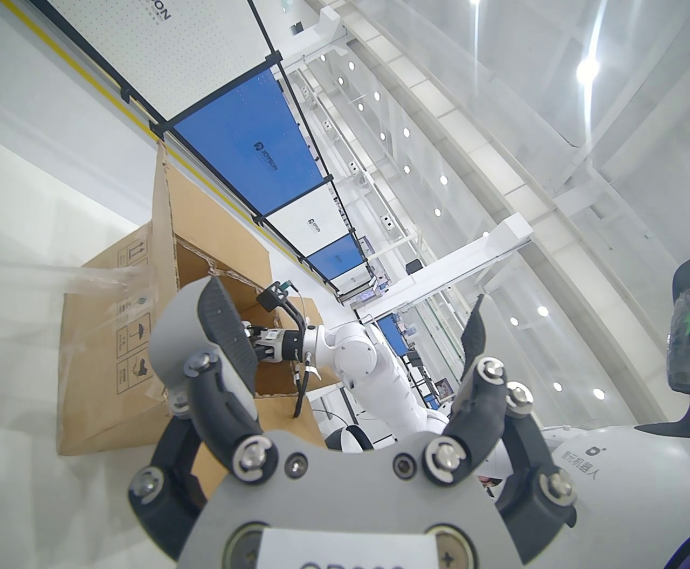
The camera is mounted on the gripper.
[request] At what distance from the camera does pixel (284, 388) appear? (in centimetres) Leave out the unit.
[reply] 50.5
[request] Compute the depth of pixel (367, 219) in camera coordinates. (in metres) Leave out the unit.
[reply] 6.979
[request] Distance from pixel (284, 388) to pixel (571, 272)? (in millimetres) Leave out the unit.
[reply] 5250
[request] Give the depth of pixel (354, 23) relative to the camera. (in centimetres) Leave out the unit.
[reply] 569.3
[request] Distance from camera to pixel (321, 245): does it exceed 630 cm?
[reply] No
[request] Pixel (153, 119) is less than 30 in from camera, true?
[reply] No
